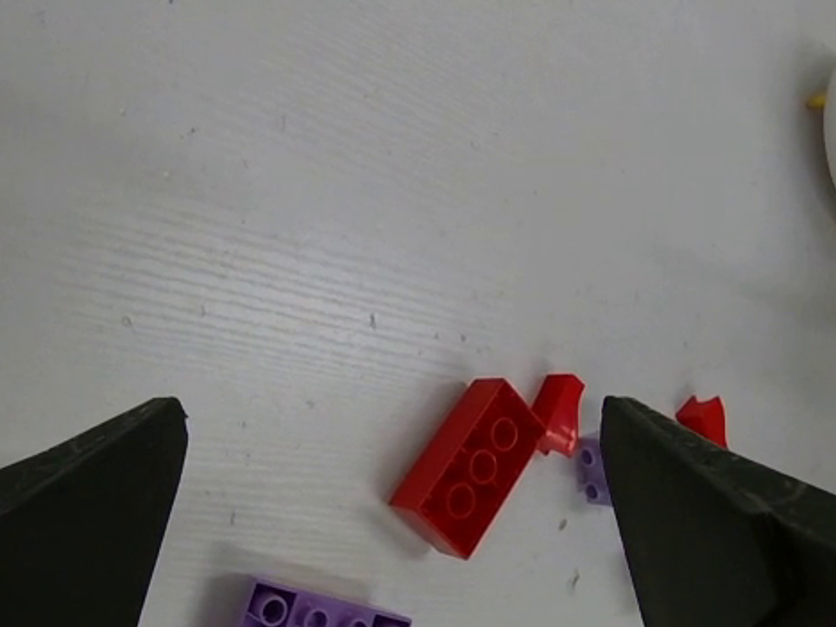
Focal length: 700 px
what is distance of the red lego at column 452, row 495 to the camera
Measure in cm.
roughly 26.3 cm
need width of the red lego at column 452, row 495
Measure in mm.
roughly 36 mm
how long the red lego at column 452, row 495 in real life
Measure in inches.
roughly 2.6 in
